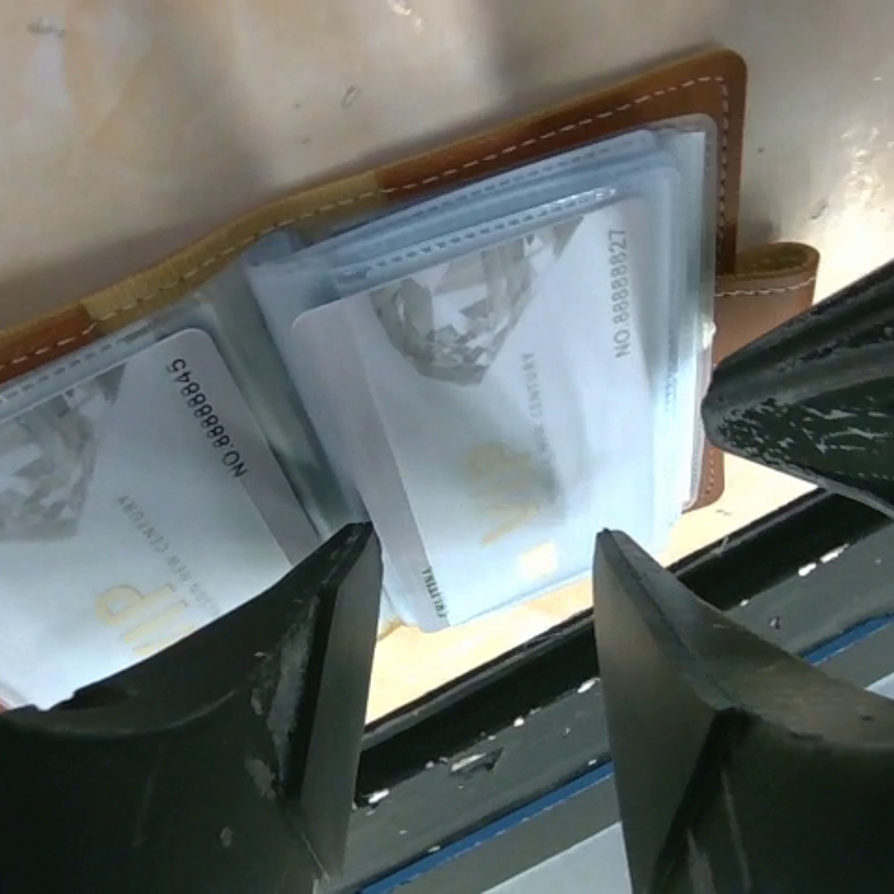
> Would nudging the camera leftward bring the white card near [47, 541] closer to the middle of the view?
Yes.
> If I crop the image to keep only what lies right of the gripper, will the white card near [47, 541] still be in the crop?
No.
